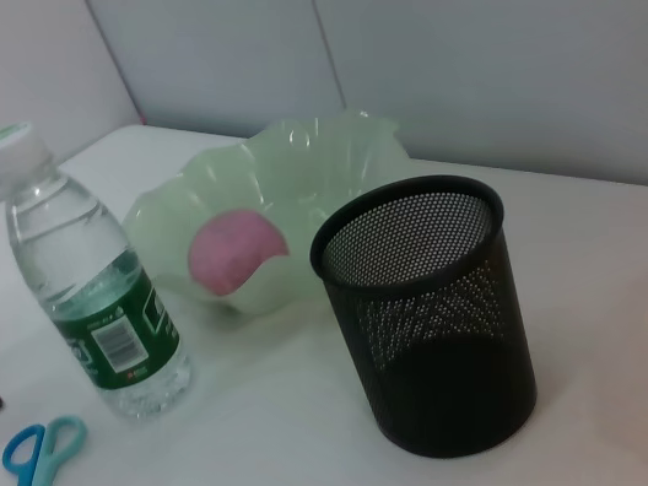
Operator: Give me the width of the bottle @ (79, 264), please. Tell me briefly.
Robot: About 5.6 cm across.
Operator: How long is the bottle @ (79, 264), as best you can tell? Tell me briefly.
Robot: Approximately 17.9 cm.
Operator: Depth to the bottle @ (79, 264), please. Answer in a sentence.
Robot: It's about 38.8 cm away.
